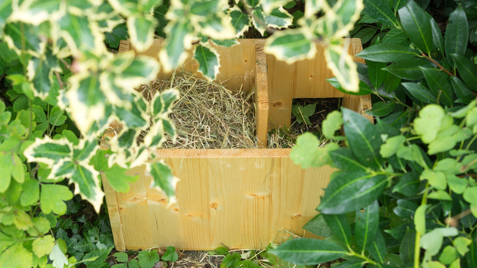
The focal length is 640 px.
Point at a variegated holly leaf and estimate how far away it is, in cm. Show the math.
Location: (85, 100)
Endpoints: (84, 72), (86, 133)
Size in pixels = √((86 − 84)² + (133 − 72)²) = 61 px
True size ≈ 7.1 cm
Distance from the camera = focal length × true size ÷ size in pixels = 640 × 7.1 ÷ 61 = 74.5 cm
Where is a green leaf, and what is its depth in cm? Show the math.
Location: (308, 251)
Endpoints: (268, 251), (345, 251)
Size in pixels = 345 − 268 = 77 px
True size ≈ 11.5 cm
Distance from the camera = focal length × true size ÷ size in pixels = 640 × 11.5 ÷ 77 = 95.6 cm
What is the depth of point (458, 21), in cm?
104.2
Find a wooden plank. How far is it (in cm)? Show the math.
Location: (261, 96)
Endpoints: (260, 44), (262, 147)
Size in pixels = √((262 − 260)² + (147 − 44)²) = 103 px
True size ≈ 19.2 cm
Distance from the camera = focal length × true size ÷ size in pixels = 640 × 19.2 ÷ 103 = 119.3 cm
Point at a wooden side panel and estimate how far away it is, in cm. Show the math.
Location: (114, 215)
Endpoints: (103, 174), (122, 251)
Size in pixels = √((122 − 103)² + (251 − 174)²) = 79 px
True size ≈ 15.0 cm
Distance from the camera = focal length × true size ÷ size in pixels = 640 × 15.0 ÷ 79 = 121.5 cm
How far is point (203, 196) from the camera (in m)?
1.177
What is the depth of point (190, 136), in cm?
126.3
